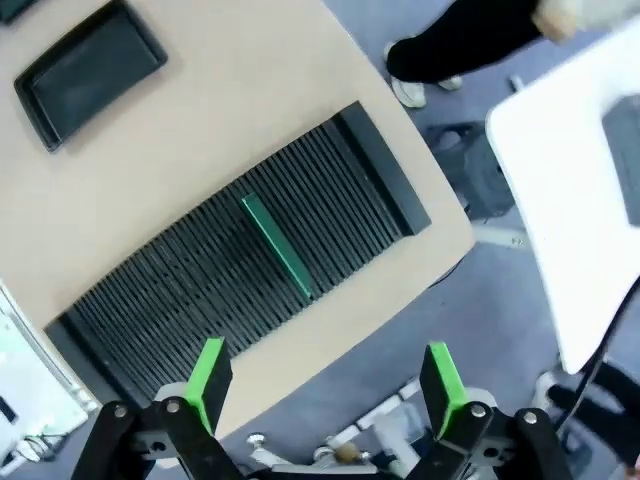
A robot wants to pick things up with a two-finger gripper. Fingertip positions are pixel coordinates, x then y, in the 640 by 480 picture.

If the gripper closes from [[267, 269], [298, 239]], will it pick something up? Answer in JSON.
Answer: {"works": true}

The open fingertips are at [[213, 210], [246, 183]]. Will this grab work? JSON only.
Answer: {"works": false, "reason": "slips"}

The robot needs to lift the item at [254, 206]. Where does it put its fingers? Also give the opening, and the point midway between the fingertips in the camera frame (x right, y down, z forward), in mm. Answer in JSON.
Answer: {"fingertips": [[267, 255], [291, 238]], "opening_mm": 32, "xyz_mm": [-45, -4, 405]}

